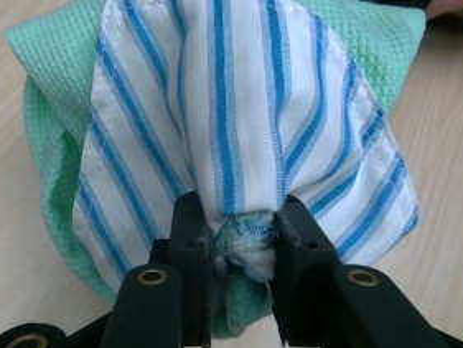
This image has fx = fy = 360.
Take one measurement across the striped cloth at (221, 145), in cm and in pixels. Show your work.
Real size ≈ 8.8 cm
Opposite edges: (84, 145), (396, 145)
Size in the image = 396 - 84 = 312 px
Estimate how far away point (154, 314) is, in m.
0.060
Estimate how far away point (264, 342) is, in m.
0.177
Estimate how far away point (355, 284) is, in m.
0.068
